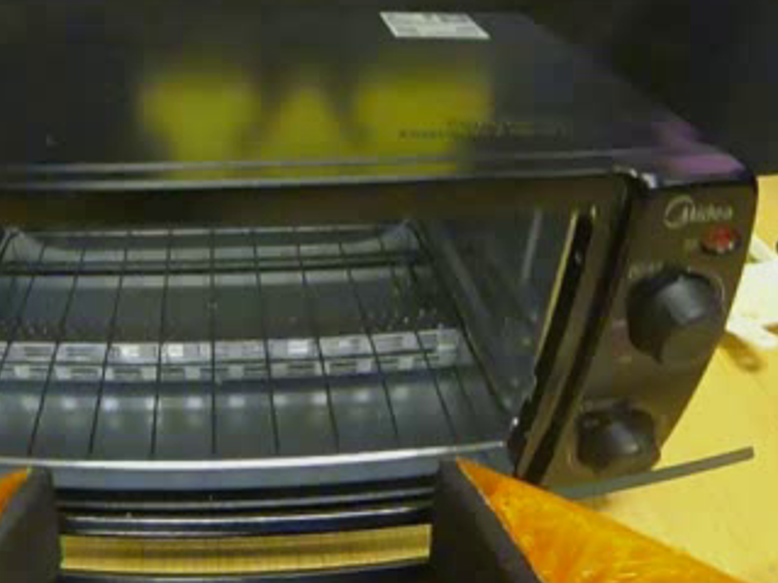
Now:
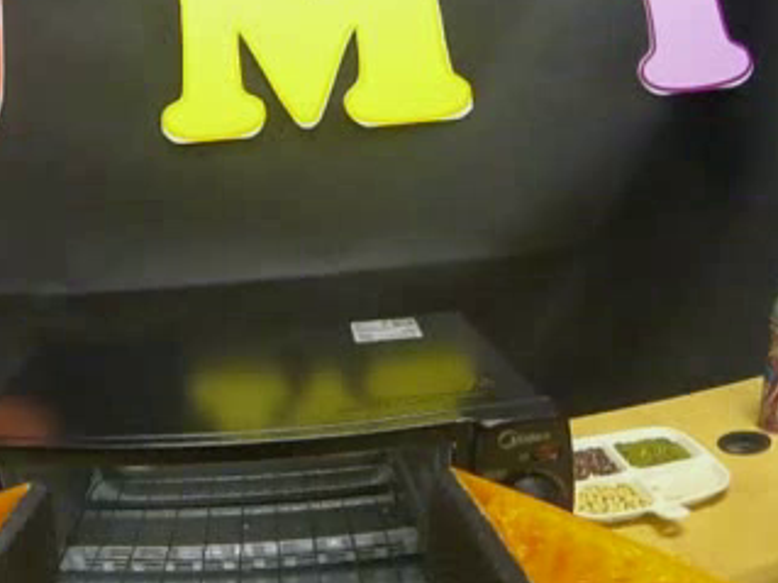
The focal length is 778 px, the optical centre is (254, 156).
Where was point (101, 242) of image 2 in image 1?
out of view
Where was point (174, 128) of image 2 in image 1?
out of view
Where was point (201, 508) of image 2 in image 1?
[154, 275]
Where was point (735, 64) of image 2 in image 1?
out of view
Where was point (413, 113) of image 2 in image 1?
out of view
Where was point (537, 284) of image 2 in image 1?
[565, 19]
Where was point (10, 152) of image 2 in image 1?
out of view
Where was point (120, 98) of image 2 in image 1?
out of view
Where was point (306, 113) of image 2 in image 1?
out of view
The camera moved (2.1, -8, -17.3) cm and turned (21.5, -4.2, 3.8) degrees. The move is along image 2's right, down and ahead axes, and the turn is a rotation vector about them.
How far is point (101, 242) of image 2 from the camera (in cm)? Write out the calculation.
Same point in image 1: out of view, so can't triangulate
Depth ≈ 86.5 cm
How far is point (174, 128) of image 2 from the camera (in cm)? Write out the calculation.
Same point in image 1: out of view, so can't triangulate
Depth ≈ 88.2 cm
